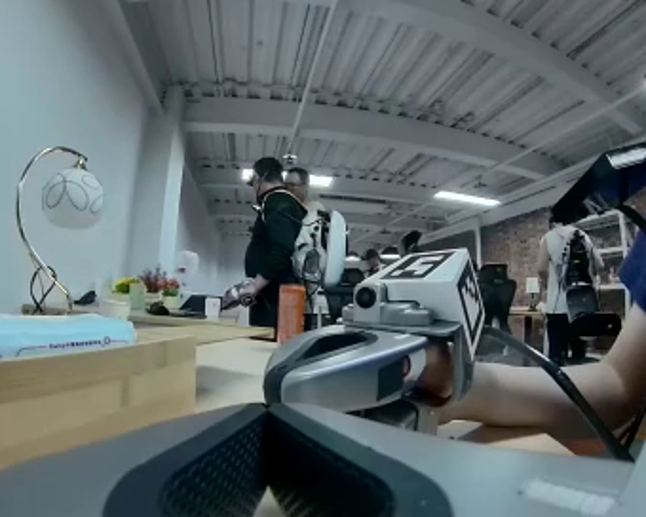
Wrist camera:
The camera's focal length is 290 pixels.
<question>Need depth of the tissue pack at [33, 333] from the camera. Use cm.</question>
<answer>11.1</answer>
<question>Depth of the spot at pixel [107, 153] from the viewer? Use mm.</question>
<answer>1685</answer>
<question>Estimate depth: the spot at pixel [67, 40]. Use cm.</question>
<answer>106.0</answer>
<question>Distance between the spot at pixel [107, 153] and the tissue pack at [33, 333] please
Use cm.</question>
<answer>227.7</answer>
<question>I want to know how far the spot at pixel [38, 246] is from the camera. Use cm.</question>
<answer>106.3</answer>
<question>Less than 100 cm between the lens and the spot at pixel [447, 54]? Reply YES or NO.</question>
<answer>NO.</answer>
